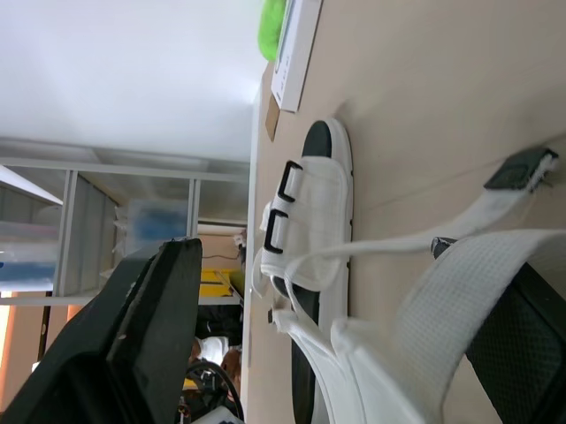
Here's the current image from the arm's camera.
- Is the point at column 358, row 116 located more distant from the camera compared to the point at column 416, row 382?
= yes
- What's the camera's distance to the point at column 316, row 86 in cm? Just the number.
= 41.8
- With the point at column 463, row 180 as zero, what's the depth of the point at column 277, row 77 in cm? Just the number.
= 33.4
